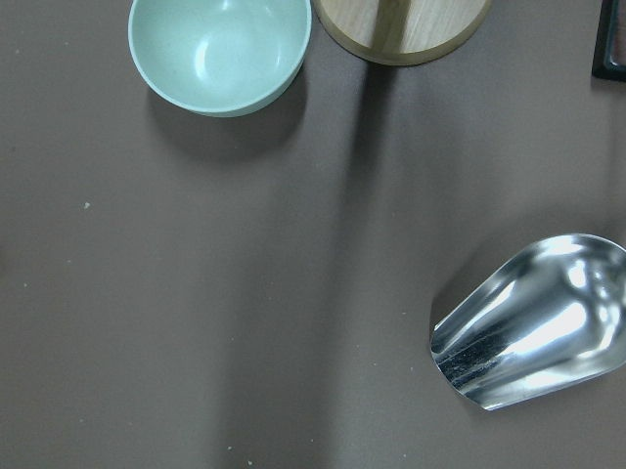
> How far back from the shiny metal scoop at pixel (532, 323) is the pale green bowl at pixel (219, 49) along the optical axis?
0.053 meters
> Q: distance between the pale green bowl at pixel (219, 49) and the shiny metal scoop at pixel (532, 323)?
0.321 meters
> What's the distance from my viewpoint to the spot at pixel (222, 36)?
0.373 meters
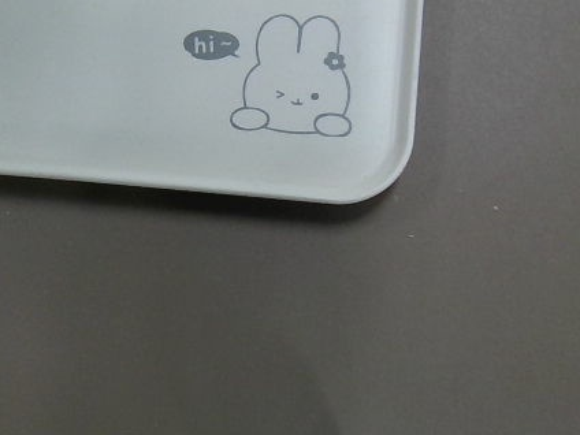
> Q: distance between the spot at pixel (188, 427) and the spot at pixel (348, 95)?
0.177 meters
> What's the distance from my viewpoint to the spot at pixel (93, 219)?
0.309 meters
